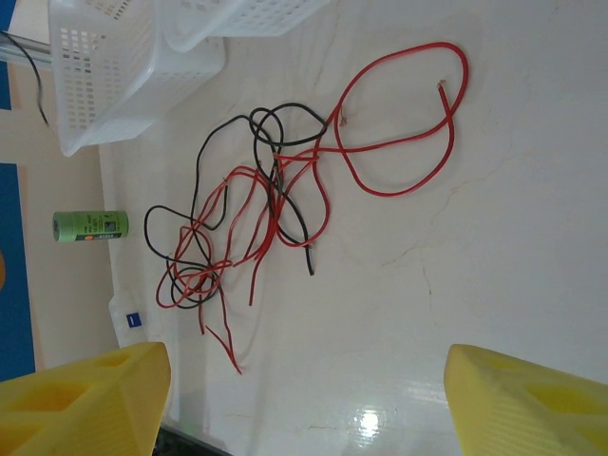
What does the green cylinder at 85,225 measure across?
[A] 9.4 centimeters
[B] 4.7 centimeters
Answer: B
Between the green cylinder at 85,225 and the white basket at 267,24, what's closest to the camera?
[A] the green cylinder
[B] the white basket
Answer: B
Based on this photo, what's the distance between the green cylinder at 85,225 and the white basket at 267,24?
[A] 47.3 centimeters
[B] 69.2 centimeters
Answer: A
